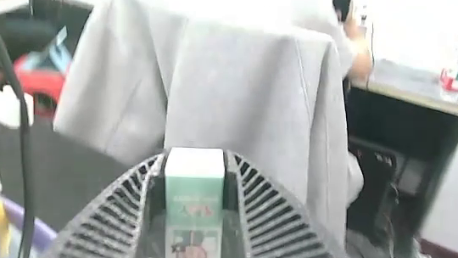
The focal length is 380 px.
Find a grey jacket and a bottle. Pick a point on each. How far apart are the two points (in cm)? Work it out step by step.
Grey jacket: at (161, 77), depth ≈ 83.1 cm
Bottle: at (454, 75), depth ≈ 155.3 cm
Difference across the image ≈ 107.1 cm
Depth difference = 155.3 − 83.1 = 72.2 cm
Total distance = √(difference across the image² + depth difference²) = √(107.1² + 72.2²) = 129.2 cm
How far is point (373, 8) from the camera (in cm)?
212.7
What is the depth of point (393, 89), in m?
1.515
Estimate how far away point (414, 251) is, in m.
1.676
